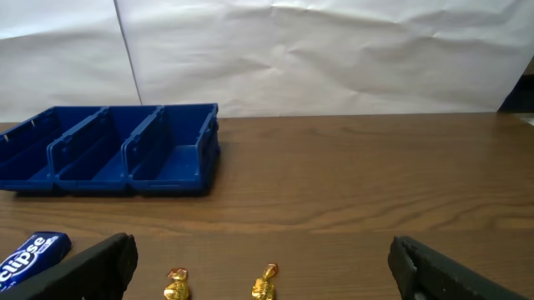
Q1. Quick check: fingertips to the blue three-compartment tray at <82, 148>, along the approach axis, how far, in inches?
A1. 11.0 inches

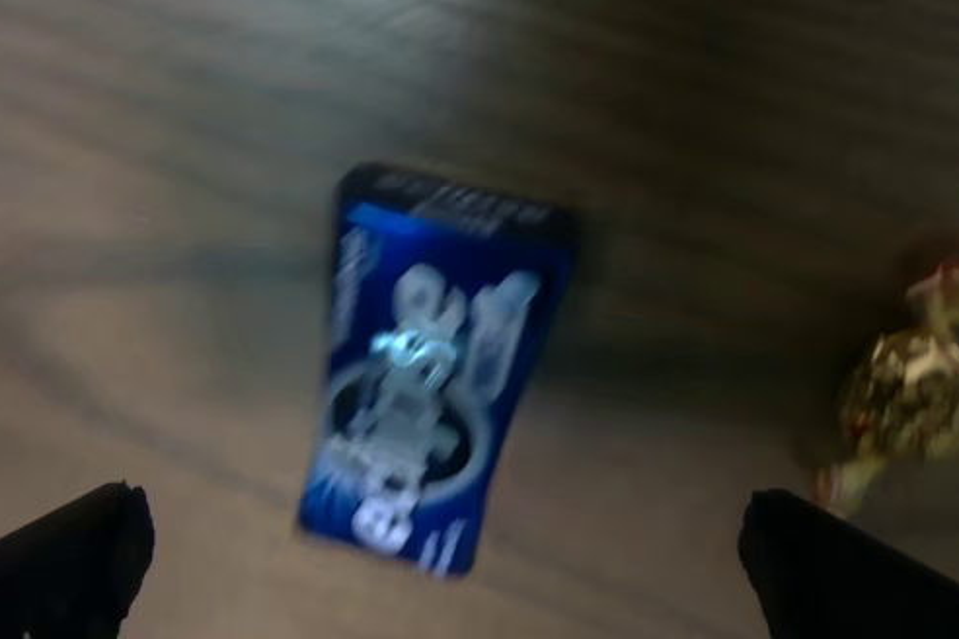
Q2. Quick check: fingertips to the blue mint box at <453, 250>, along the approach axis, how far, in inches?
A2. 0.5 inches

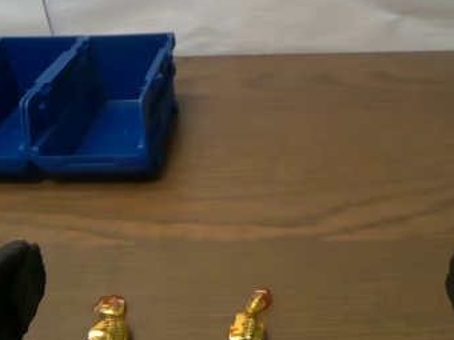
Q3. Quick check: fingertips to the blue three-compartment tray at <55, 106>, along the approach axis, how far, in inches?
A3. 10.5 inches

